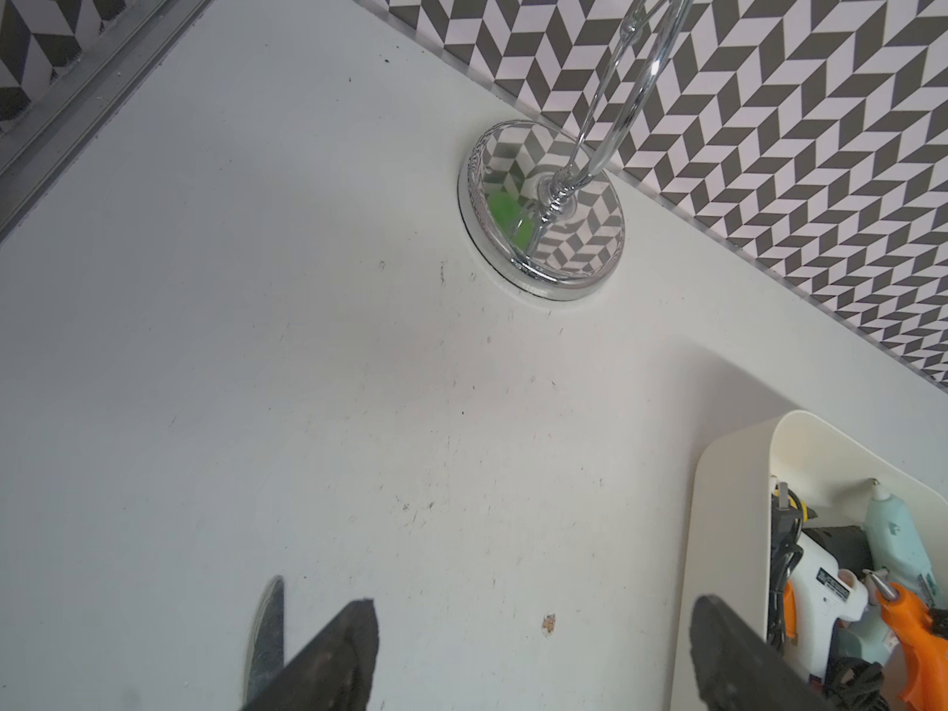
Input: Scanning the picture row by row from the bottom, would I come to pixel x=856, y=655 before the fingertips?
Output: yes
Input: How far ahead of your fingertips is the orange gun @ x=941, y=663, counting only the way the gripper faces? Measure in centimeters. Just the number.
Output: 10.1
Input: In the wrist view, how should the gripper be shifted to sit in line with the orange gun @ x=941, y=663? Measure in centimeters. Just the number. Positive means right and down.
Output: (31.5, 21.5)
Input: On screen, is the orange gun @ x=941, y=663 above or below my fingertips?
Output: below
